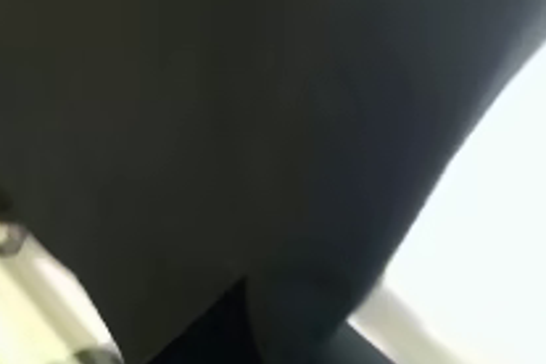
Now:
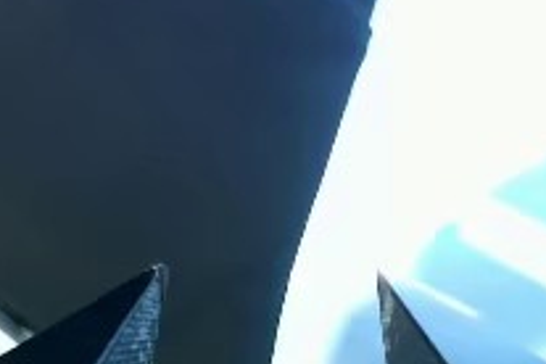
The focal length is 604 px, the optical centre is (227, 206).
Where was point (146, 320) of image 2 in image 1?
on the gripper
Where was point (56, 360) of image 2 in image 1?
on the gripper
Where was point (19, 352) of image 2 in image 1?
on the gripper
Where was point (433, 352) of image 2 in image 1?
on the gripper
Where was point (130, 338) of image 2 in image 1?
on the gripper
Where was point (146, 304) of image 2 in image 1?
on the gripper
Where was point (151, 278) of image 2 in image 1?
on the gripper
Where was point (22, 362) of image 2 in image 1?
on the gripper
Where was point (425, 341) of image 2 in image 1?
on the gripper
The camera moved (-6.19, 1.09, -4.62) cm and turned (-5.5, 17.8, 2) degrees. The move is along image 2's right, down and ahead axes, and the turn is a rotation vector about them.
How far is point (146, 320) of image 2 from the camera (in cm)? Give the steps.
Match in image 1: it moves with the camera, so can't triangulate
Depth ~ 15.3 cm
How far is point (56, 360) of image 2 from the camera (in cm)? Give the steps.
Match in image 1: it moves with the camera, so can't triangulate
Depth ~ 11.4 cm
